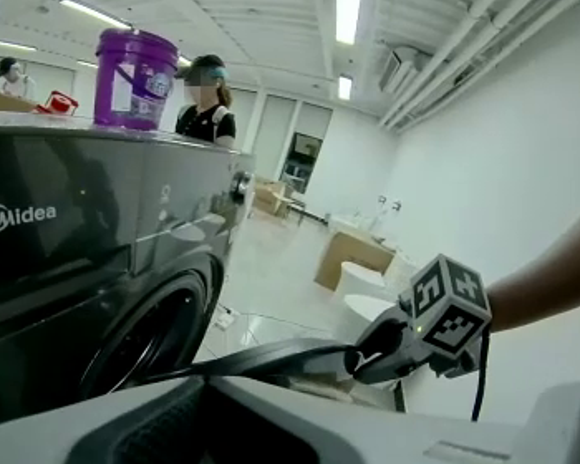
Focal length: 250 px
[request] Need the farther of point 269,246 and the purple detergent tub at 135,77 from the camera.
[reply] Point 269,246
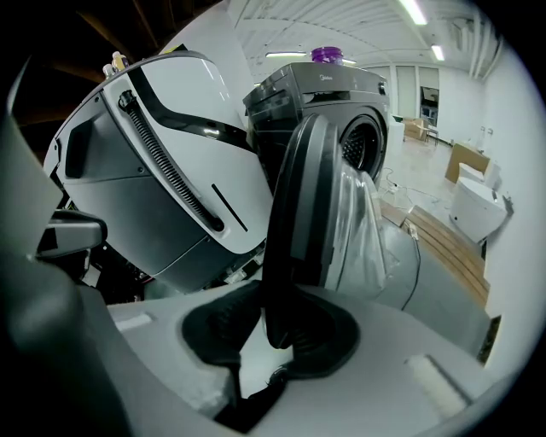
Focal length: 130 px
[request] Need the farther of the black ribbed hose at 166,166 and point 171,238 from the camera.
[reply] Point 171,238
